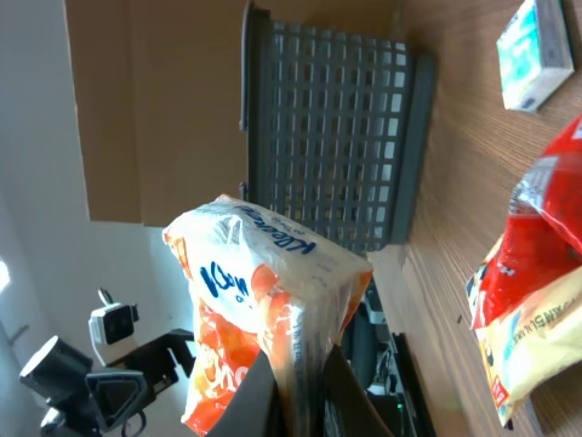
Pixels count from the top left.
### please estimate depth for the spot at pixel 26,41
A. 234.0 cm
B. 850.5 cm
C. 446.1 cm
A. 234.0 cm

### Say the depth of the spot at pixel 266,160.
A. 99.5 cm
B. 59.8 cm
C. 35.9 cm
B. 59.8 cm

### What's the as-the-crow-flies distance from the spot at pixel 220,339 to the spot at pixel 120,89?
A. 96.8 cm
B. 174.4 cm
A. 96.8 cm

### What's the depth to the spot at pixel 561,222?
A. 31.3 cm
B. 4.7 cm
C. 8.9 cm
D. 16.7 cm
D. 16.7 cm

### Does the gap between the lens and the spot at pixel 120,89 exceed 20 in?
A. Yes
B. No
A. Yes

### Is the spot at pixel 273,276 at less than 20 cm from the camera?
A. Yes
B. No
A. Yes

